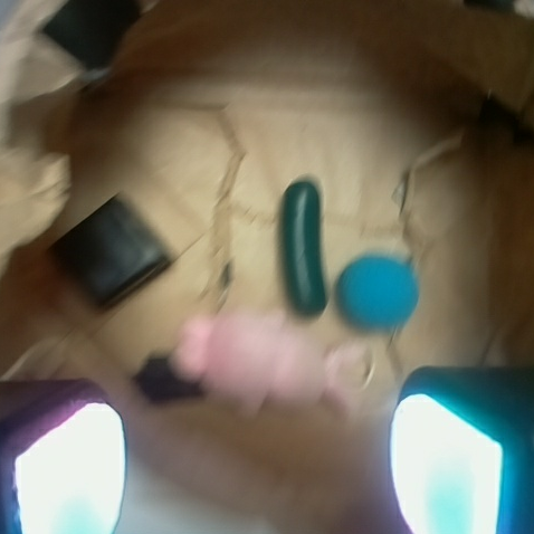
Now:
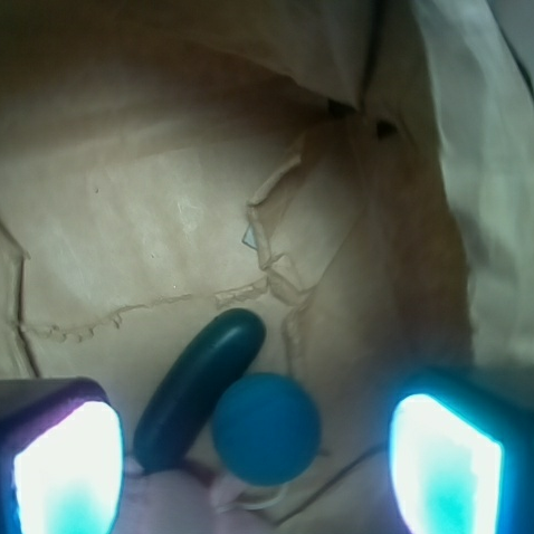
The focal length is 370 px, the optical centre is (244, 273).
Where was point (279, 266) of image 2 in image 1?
[414, 217]
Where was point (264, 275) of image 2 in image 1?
[401, 220]
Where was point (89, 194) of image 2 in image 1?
[299, 128]
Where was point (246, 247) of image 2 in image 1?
[395, 197]
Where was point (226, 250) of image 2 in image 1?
[380, 195]
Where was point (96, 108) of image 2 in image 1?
[327, 71]
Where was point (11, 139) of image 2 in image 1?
[264, 73]
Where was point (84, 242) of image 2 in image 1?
[286, 159]
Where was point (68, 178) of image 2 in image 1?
[289, 112]
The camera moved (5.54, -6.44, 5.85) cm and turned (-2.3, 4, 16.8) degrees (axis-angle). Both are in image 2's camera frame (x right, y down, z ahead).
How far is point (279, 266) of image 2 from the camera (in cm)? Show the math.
Same point in image 1: (414, 217)
Lens distortion: small
Corrected for the turn = (414, 217) rotated by (2.3, -4, -16.8) degrees = (361, 161)
Parallax in y = 161 - 266 = -105 px
Pixels from centre = 161 - 273 = -112 px
Depth = (focal length * move down - pixels from centre * move ahead) / parallax = (370 * (-6.44) - (-112) * 5.85) / (-105) = (-2382.8 - (-655.2)) / (-105) = -1727.6 / (-105) = 16.5 cm
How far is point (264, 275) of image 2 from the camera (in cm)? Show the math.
Same point in image 1: (401, 220)
Lens distortion: small
Corrected for the turn = (401, 220) rotated by (2.3, -4, -16.8) degrees = (349, 168)
Parallax in y = 168 - 275 = -107 px
Pixels from centre = 168 - 273 = -105 px
Depth = (focal length * move down - pixels from centre * move ahead) / parallax = (370 * (-6.44) - (-105) * 5.85) / (-107) = (-2382.8 - (-614.25)) / (-107) = -1768.55 / (-107) = 16.5 cm
